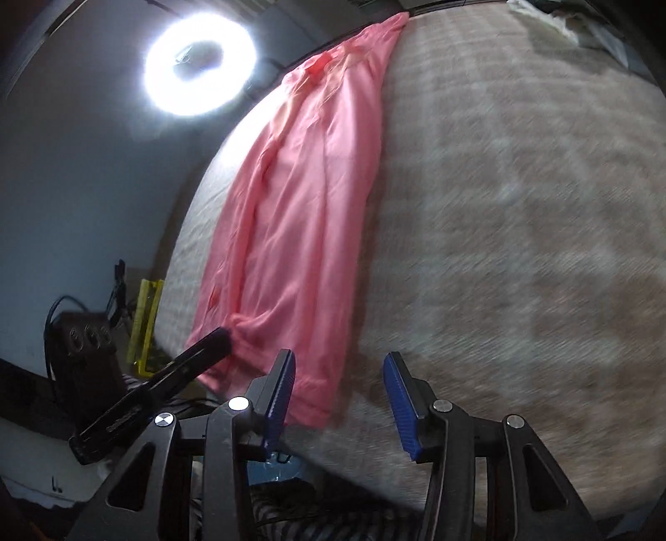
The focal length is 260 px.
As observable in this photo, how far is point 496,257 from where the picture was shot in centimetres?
10.5

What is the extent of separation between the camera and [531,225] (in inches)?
3.78

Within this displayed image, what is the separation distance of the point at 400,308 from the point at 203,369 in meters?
0.16

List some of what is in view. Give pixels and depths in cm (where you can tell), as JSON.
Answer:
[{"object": "grey blanket", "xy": [520, 217], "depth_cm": 10.1}, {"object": "shirt", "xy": [304, 200], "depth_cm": 20.8}, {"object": "ring light", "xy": [200, 63]}]

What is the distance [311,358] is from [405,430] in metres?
0.08

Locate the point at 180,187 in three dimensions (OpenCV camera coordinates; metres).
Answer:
(-1.444, -0.941, 1.911)

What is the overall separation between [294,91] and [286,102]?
25mm

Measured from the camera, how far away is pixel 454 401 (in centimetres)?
9.8

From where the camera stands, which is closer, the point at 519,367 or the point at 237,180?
the point at 519,367

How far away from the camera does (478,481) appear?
0.254 feet

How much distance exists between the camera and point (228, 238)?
29.0 centimetres

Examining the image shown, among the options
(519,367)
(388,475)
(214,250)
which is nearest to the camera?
(519,367)

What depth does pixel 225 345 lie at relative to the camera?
0.20 m

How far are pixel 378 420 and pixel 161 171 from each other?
8.230 ft

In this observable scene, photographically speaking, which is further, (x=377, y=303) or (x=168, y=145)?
(x=168, y=145)

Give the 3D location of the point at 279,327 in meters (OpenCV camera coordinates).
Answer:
(-0.041, 0.028, 0.179)

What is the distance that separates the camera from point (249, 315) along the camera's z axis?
0.700 ft

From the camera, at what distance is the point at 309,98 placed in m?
0.29
